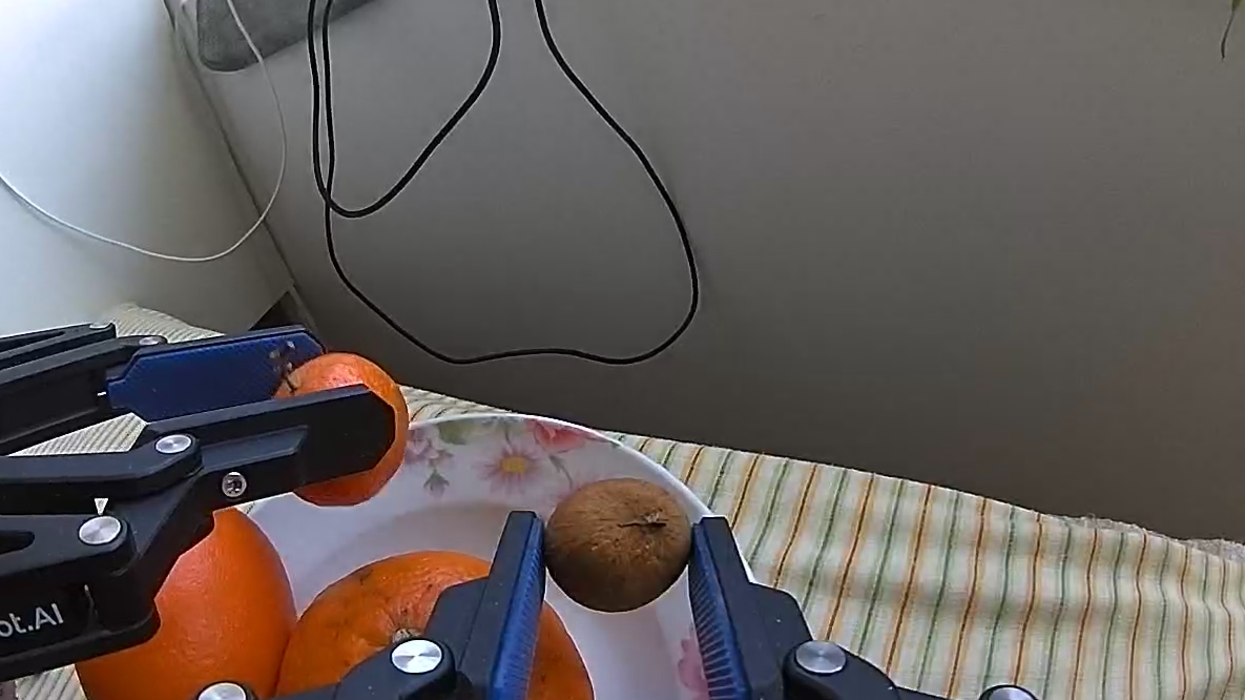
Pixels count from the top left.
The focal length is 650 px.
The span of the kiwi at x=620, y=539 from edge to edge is 2.6 cm.
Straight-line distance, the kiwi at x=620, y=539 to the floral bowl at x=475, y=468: 9.7 cm.
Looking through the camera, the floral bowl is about 19.6 cm away.
